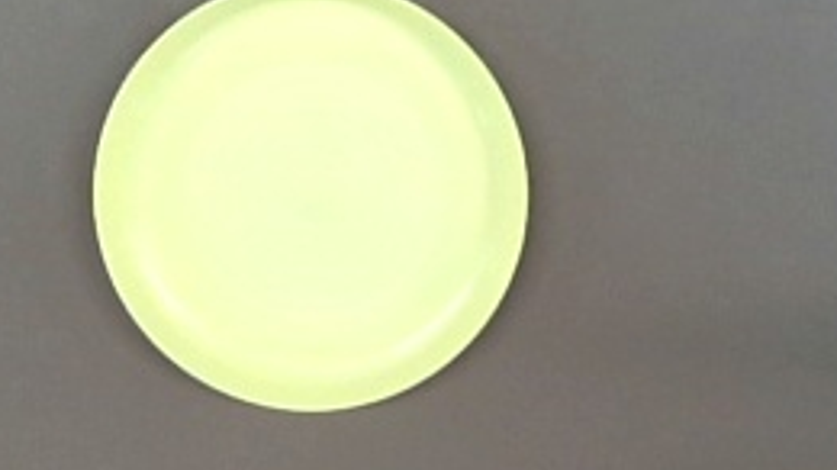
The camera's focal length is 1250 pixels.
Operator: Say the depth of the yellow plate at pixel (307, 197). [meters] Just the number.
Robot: 0.540
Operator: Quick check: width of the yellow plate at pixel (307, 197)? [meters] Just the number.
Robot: 0.184
